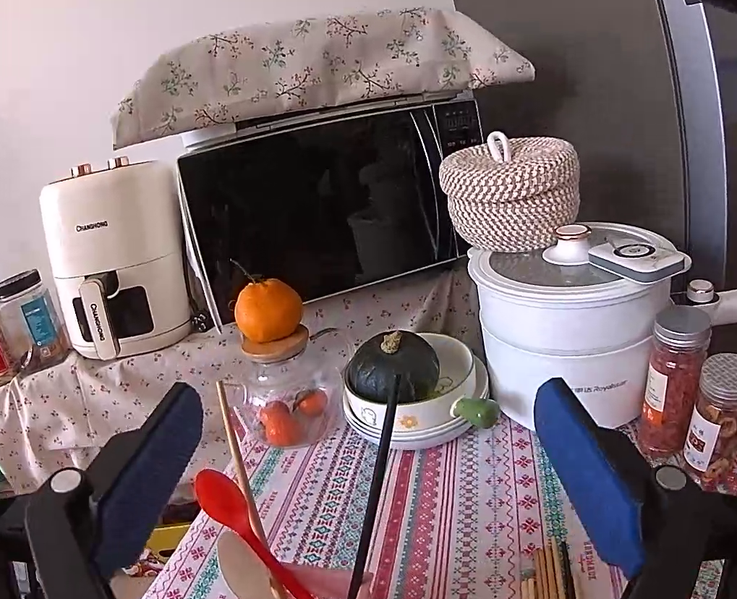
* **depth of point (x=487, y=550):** 33.2cm
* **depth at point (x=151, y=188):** 60.4cm
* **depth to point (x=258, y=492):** 44.9cm
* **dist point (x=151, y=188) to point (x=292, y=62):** 28.6cm
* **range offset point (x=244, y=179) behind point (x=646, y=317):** 19.7cm
